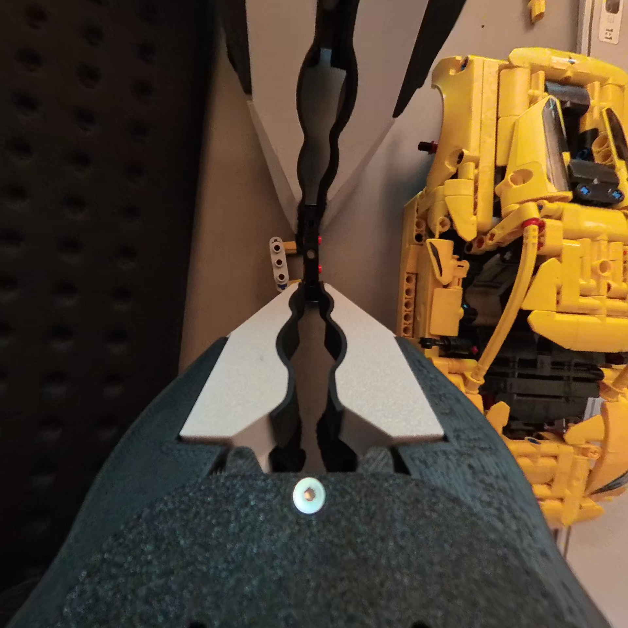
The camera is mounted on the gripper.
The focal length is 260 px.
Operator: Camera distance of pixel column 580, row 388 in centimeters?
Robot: about 13.7 cm
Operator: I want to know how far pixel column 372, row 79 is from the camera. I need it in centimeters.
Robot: about 10.6 cm
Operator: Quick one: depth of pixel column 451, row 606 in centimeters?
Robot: about 3.8 cm
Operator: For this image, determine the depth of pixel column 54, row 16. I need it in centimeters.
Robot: about 12.8 cm
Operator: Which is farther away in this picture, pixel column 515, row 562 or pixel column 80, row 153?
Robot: pixel column 80, row 153
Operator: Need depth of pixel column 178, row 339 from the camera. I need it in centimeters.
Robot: about 15.2 cm
